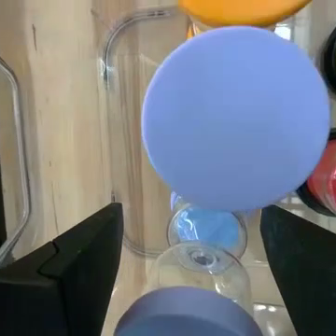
To line the gripper up with the lavender cap near column 235, row 117, it needs to move 6 millimeters to the right.
To aim directly at the lavender cap near column 235, row 117, the end effector must shift, in its own camera frame, up.
The distance between the lens and the lavender cap near column 235, row 117 is 67 millimeters.
